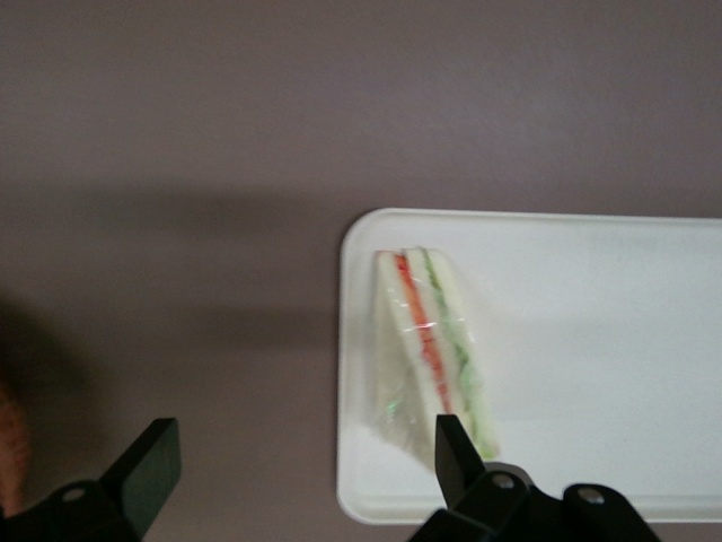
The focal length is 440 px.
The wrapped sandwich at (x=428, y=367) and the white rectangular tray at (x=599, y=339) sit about fifteen centimetres from each other.
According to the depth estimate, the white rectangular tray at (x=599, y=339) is thirty-four centimetres from the camera.
